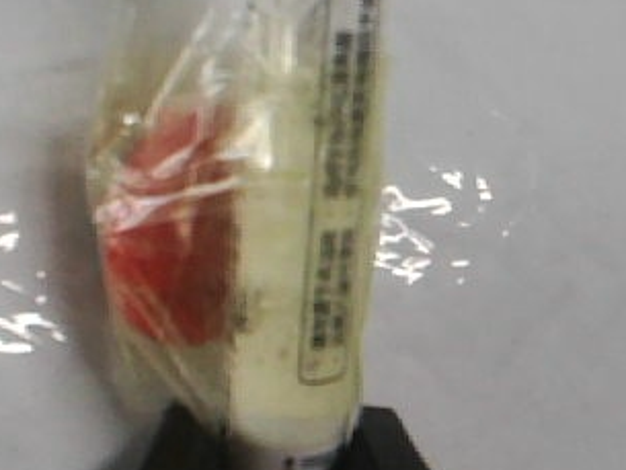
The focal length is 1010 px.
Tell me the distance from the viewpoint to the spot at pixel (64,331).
Approximately 0.111m.
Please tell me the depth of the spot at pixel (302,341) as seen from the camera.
Somewhere near 0.098m.
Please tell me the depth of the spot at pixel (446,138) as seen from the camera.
It's roughly 0.137m from the lens.
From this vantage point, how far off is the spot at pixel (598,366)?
Its depth is about 0.161m.
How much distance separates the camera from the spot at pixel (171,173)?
0.101m or so.
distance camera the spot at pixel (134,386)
0.114m.
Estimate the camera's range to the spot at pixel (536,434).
0.152m, roughly.
